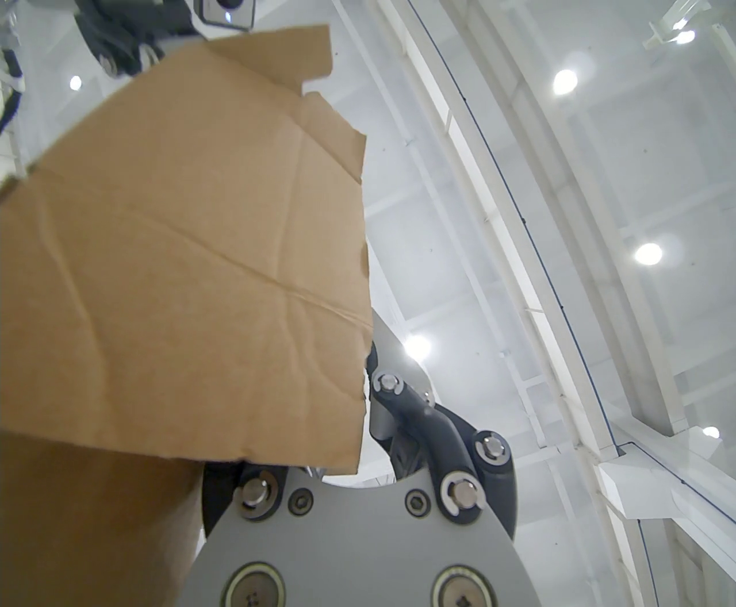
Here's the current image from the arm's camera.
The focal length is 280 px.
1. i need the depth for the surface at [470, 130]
Approximately 399 centimeters.
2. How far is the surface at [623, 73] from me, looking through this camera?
Approximately 366 centimeters.
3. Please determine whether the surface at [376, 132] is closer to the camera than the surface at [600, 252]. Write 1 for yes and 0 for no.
0
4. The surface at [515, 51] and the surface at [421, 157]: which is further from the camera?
The surface at [421, 157].
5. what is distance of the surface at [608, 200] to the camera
Approximately 383 centimeters.
